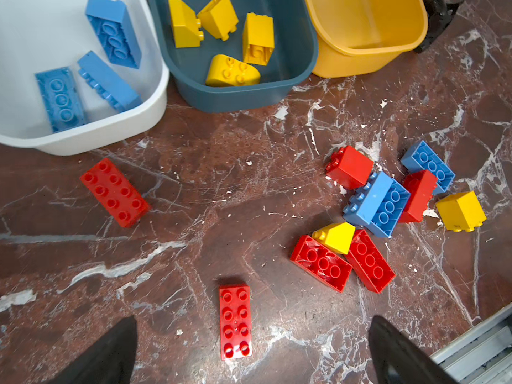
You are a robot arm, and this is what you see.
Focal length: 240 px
(1) If the image is cropped to the columns between its left edge and the yellow sloped lego near x=461, y=212's center, is the red lego near x=110, y=187's center inside the crop?
A. yes B. no
Solution: A
(2) If the yellow sloped lego near x=461, y=212 and the red lego near x=110, y=187 swapped places, would the yellow sloped lego near x=461, y=212 end up farther left in the picture?
A. no B. yes
Solution: B
